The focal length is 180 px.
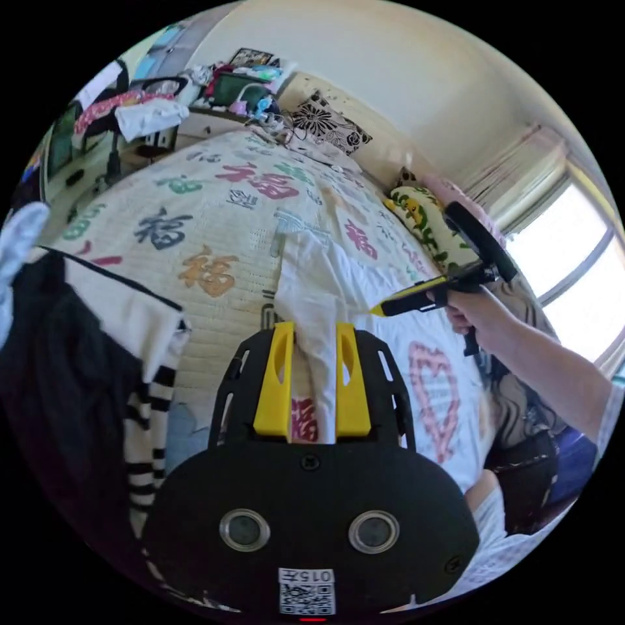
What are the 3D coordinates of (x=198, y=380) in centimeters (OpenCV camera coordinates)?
(-10.9, 5.6, 14.4)

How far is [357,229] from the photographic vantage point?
1.653ft

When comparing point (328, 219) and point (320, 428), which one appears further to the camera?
point (328, 219)

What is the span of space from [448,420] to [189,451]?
48.6 cm

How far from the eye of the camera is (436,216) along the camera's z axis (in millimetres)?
1000

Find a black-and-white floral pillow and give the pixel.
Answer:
(325, 123)

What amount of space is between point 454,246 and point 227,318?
135.2 centimetres

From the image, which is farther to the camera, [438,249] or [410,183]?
[410,183]

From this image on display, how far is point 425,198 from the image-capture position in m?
1.049

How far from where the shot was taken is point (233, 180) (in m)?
0.328

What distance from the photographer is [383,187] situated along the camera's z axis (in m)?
1.455

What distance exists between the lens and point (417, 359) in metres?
0.348

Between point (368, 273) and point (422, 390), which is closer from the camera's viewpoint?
point (422, 390)

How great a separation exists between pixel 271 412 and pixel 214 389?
11.6cm

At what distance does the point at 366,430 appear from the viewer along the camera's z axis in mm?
60

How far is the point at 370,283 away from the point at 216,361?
32.7 cm

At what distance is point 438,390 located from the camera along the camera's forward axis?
0.343m

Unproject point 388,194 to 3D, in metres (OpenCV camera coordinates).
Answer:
(0.682, -1.176, 1.410)
